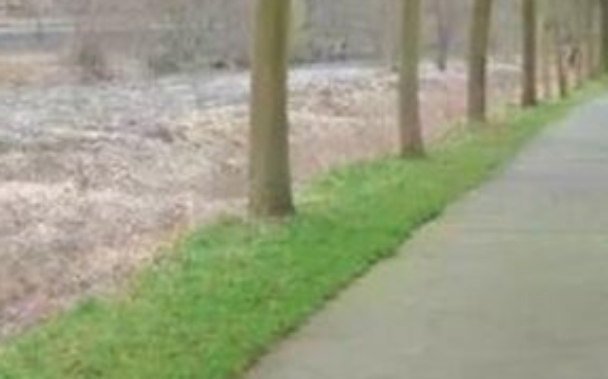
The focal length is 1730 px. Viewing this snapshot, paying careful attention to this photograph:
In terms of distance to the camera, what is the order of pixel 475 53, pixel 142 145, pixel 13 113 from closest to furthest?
pixel 475 53 → pixel 142 145 → pixel 13 113

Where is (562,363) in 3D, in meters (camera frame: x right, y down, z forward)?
(1.27, 0.85, 8.62)

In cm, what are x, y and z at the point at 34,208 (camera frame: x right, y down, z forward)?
(-371, 26, 2378)

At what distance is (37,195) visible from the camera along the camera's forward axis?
25.0m

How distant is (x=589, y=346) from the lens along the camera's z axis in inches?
357

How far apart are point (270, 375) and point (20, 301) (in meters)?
6.17

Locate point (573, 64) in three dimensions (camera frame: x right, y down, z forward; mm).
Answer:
(8183, -3813, 53476)

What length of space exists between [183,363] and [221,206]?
38.7 feet

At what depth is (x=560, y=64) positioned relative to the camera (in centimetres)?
4593

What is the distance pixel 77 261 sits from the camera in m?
16.8

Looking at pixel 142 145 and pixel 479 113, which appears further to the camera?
pixel 142 145

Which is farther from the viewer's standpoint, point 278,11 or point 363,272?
point 278,11

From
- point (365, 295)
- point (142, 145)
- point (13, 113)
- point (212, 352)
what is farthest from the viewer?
point (13, 113)

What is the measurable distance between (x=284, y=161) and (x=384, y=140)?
50.0 ft

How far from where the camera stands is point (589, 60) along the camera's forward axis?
62047mm

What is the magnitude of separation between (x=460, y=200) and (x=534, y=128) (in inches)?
486

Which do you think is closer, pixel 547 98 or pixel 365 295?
pixel 365 295

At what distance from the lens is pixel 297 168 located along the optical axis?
26.0 metres

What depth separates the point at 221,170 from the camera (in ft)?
97.0

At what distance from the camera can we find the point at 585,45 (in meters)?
59.5

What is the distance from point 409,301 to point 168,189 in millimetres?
16463

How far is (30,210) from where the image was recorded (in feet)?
77.5

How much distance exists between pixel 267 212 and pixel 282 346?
228 inches
